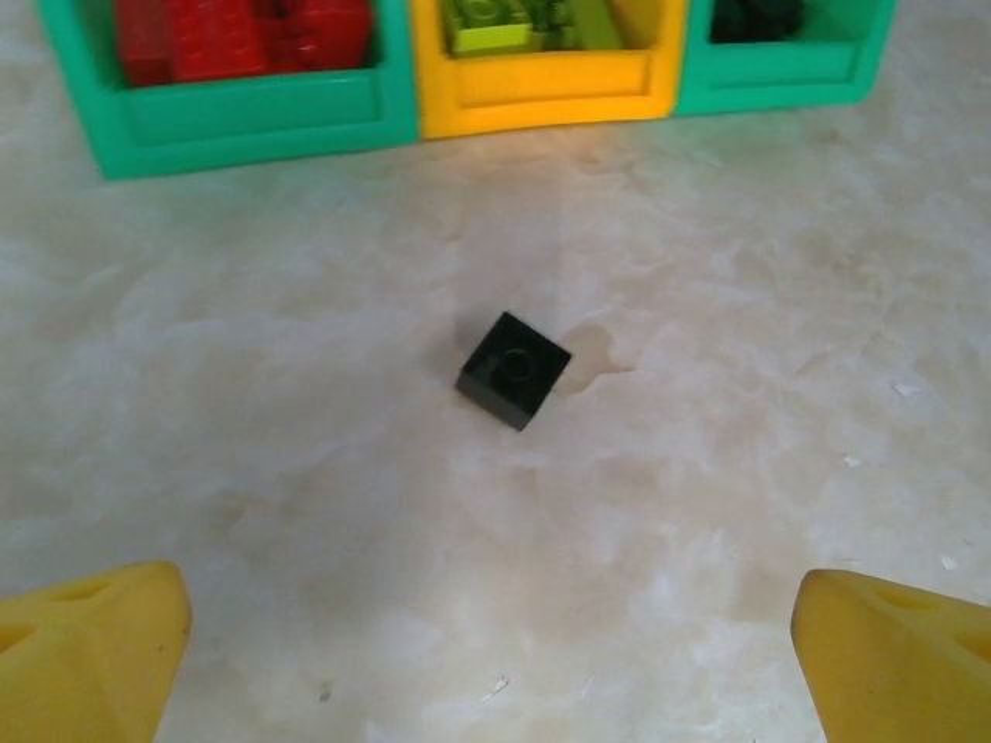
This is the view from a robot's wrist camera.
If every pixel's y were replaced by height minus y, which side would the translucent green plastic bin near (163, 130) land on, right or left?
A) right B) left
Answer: B)
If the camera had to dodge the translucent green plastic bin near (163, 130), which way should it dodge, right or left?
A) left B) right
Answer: B)
